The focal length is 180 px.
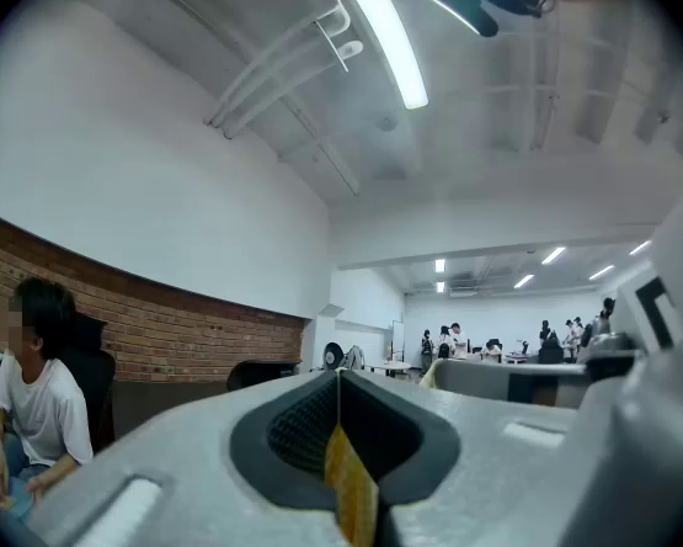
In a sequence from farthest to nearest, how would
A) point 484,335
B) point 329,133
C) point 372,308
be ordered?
1. point 484,335
2. point 372,308
3. point 329,133

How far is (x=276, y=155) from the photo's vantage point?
6.107 feet

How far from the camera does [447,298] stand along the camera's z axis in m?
6.029

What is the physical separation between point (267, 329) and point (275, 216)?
46.16 inches

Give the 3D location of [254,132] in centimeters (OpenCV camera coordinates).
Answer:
(-90.3, -148.4, 158.3)

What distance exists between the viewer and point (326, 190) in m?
2.456

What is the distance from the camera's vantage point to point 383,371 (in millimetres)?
3692

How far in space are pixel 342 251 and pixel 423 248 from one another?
40.31 inches

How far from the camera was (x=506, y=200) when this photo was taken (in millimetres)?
1599

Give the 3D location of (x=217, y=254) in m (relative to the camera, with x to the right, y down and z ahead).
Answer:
(-0.955, -0.154, 1.274)

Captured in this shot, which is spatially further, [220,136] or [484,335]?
[484,335]

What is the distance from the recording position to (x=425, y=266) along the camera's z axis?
15.512 ft

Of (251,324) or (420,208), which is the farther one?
(420,208)

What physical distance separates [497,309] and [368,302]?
195.59 inches

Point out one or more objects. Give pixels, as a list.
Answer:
- yellow cloth (348, 494)

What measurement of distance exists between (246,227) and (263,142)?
102.3 centimetres

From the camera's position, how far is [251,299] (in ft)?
4.982

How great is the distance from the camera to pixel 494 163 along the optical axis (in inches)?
67.92
